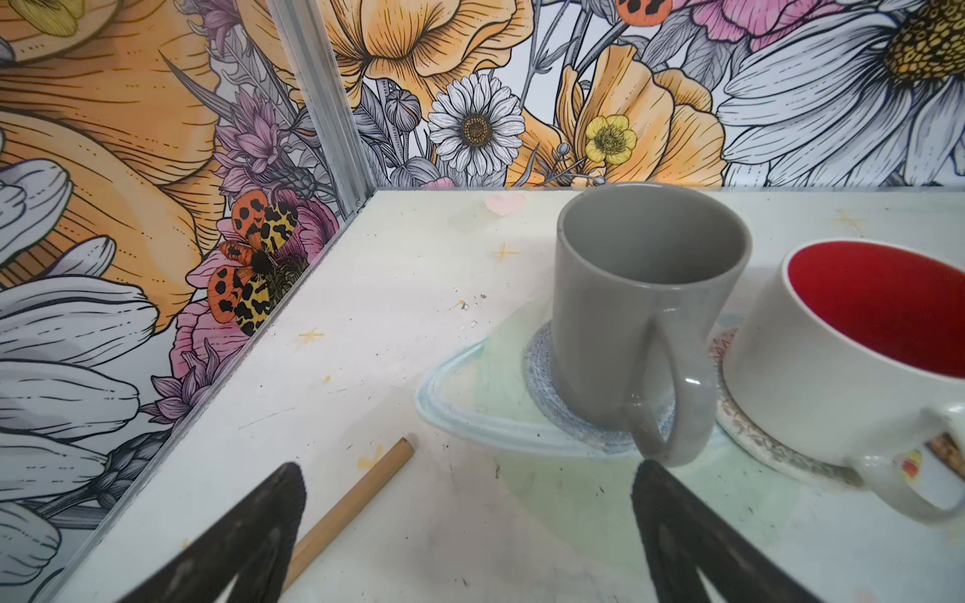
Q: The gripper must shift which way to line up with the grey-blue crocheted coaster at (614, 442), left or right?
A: right
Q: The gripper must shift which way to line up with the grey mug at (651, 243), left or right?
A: right
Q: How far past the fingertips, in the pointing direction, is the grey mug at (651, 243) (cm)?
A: 12.2 cm
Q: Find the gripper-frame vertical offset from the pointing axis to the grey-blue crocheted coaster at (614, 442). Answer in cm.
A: down: 8.3 cm
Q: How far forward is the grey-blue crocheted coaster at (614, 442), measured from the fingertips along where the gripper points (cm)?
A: 8.4 cm
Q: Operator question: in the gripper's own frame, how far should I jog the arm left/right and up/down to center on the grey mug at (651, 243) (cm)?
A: right: 10.6 cm, up: 2.3 cm
